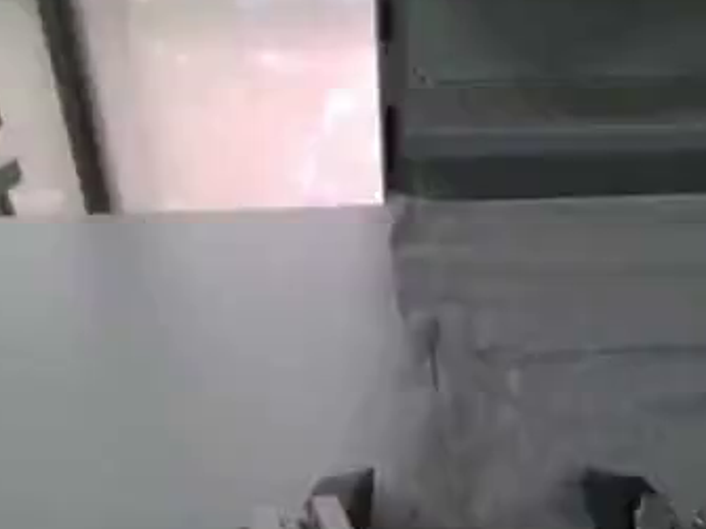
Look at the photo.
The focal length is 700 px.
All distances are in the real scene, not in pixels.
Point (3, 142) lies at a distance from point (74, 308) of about 154.0 centimeters.
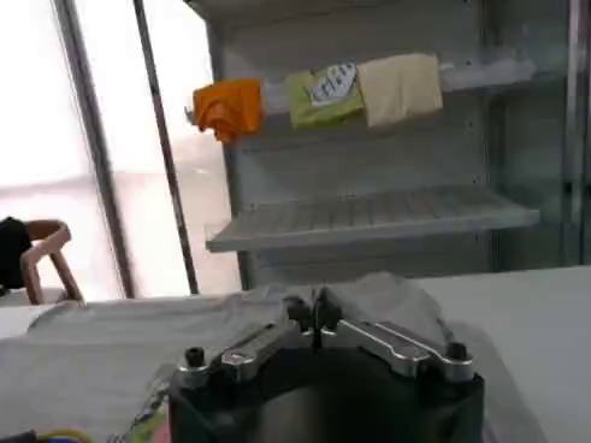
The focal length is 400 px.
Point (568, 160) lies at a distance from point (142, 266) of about 176.3 centimeters.
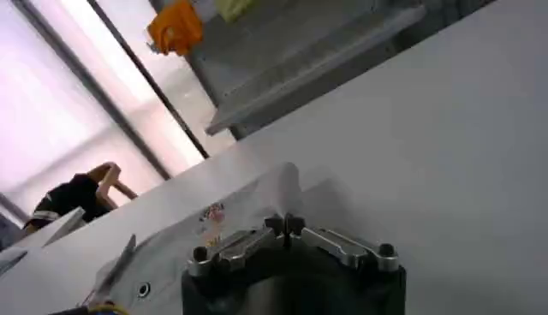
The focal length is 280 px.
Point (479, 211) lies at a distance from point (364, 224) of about 8.2 centimeters.
